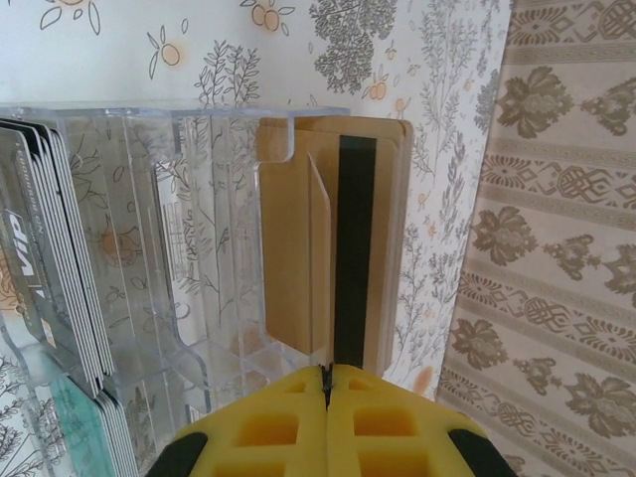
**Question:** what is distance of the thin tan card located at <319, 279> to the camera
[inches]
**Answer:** 5.3 inches.

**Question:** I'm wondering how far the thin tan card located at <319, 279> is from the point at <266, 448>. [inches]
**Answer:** 3.0 inches.

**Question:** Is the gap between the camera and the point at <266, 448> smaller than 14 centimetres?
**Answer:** Yes.

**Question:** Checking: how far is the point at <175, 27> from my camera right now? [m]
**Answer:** 0.170 metres.

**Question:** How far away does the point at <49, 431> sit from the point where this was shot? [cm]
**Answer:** 18.2 centimetres.

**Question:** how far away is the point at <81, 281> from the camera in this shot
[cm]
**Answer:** 12.1 centimetres.

